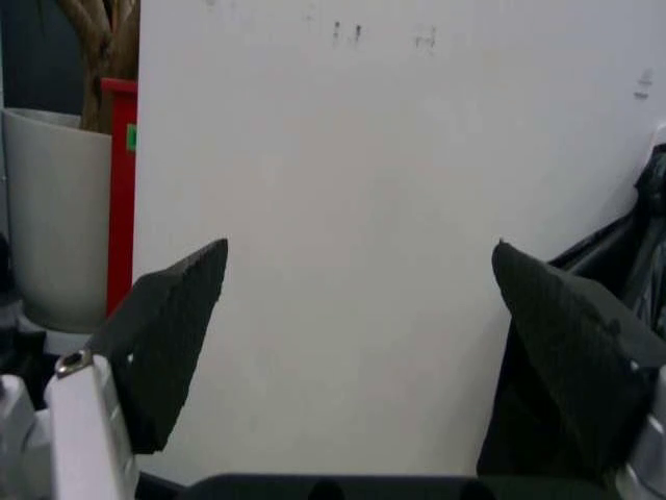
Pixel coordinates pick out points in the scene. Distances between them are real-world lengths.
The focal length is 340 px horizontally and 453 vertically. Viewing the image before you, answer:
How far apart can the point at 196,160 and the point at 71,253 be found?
1.645ft

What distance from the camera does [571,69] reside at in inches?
17.74

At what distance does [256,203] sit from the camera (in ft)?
1.76

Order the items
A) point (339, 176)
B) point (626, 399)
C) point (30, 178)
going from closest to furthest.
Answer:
point (626, 399)
point (339, 176)
point (30, 178)

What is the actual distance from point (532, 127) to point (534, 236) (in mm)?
115

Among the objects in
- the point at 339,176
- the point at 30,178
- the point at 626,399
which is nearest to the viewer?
the point at 626,399

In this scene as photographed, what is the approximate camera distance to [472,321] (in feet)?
1.70

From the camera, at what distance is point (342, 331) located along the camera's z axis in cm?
54.7

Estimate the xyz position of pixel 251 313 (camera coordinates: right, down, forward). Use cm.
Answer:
(-13.2, 7.4, 56.2)

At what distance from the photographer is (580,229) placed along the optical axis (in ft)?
1.56

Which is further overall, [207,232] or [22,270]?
[22,270]

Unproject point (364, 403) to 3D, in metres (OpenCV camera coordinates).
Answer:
(0.055, 0.186, 0.560)

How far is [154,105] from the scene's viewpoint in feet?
1.76

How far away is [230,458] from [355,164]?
0.45 metres

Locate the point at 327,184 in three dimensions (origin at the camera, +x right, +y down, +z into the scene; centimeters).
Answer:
(-0.6, -7.8, 51.7)

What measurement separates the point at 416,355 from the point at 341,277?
150mm

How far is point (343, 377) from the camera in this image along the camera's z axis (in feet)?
1.83

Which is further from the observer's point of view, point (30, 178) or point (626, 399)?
point (30, 178)

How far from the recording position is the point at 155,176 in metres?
0.55

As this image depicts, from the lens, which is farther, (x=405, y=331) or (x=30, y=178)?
(x=30, y=178)

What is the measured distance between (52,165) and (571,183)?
3.273ft

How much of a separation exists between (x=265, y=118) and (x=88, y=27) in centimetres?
67.9

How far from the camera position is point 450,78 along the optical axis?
0.47m
